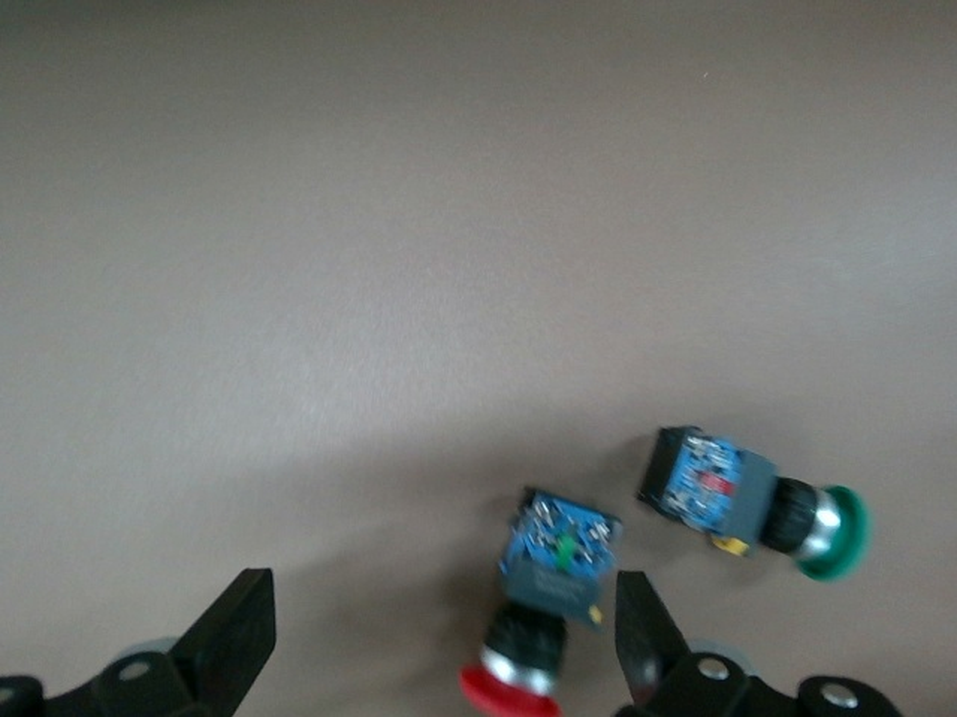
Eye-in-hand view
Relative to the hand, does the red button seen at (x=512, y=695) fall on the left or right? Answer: right
